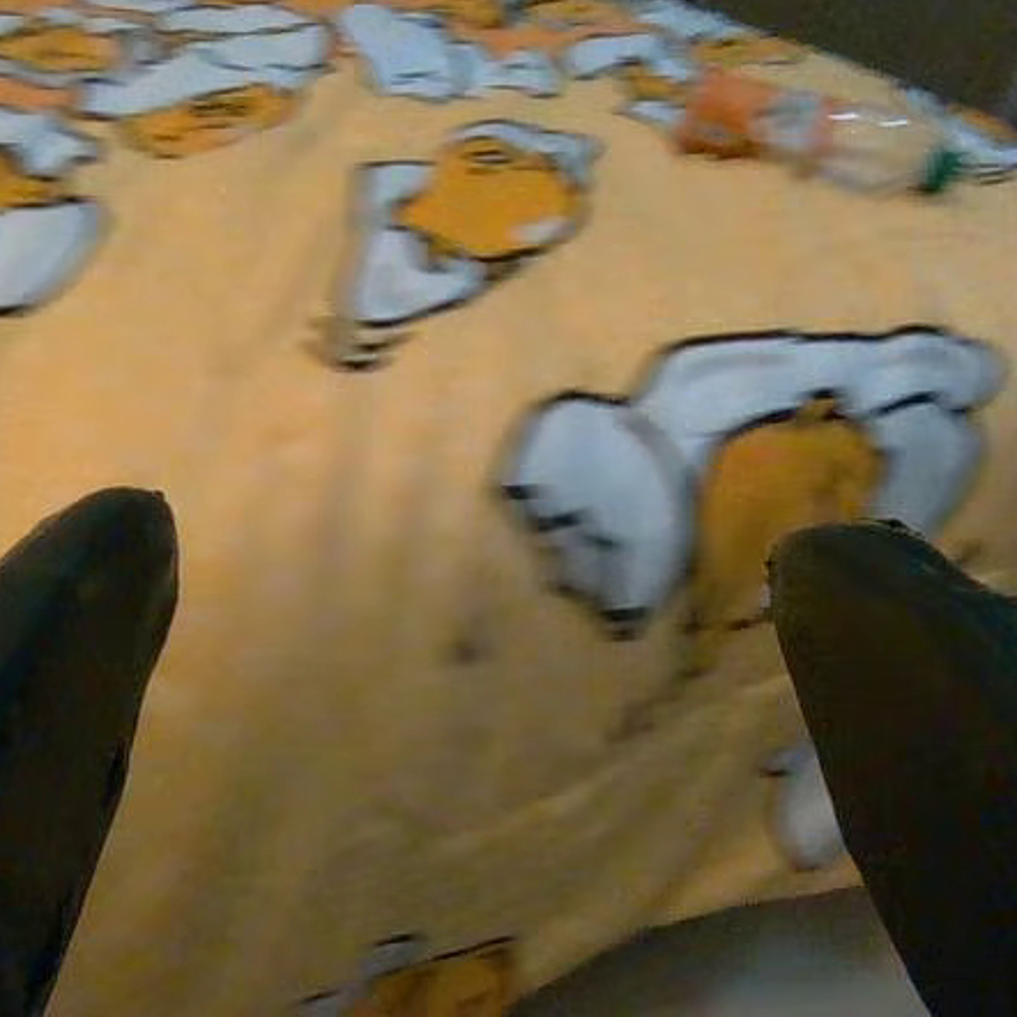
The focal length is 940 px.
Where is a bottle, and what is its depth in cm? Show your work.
Location: (875, 148)
Edge pixels: (686, 106), (960, 167)
Apparent span = √((960 − 686)² + (167 − 106)²) = 281 px
True span ≈ 18.0 cm
Depth = focal length × true span ÷ apparent span = 940 × 18.0 ÷ 281 = 60.2 cm
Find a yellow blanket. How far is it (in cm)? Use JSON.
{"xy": [486, 378], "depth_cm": 42.4}
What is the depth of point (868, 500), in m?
0.501
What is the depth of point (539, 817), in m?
0.479
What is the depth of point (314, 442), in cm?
38.1
